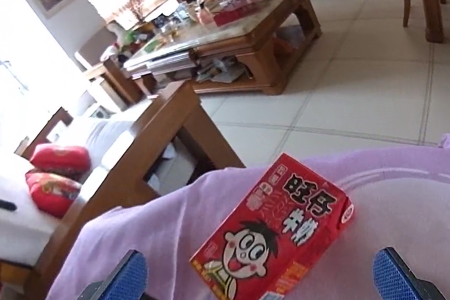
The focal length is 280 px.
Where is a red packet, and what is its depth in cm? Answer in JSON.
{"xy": [287, 221], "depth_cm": 15.2}
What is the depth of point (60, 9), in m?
2.29
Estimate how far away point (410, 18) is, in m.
1.60
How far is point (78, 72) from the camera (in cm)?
267.6
